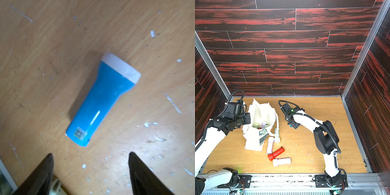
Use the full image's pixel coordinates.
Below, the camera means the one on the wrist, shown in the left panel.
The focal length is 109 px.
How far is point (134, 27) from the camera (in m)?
0.14
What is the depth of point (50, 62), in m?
0.17
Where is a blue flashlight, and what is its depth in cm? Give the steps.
Pixel: (101, 101)
Edge pixels: (70, 138), (125, 62)
Size in the image = sqrt((125 - 70)^2 + (138 - 62)^2) = 94 px
Real size: about 11.0 cm
Distance = focal length * real size / size in the image = 109 * 11.0 / 94 = 12.8 cm
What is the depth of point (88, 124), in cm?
13.7
